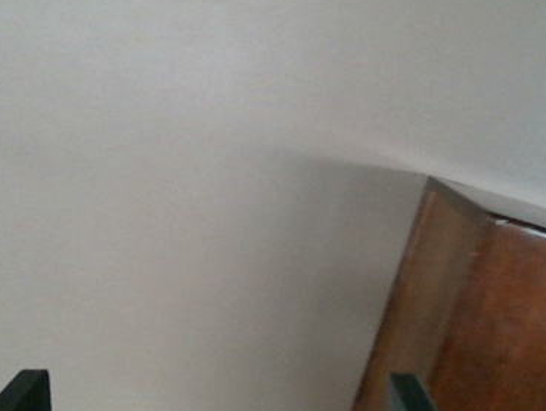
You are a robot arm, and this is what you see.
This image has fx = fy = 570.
Question: What's the distance from my viewpoint to the box at column 545, row 374? I need it in cm.
Answer: Approx. 34.5 cm.

Question: What's the camera's distance to the spot at column 229, row 388? I need it in cm.
Answer: Approx. 59.5 cm.

Question: Okay, the spot at column 512, row 222 versus the spot at column 372, row 129: which one's closer to the camera?
Answer: The spot at column 512, row 222.

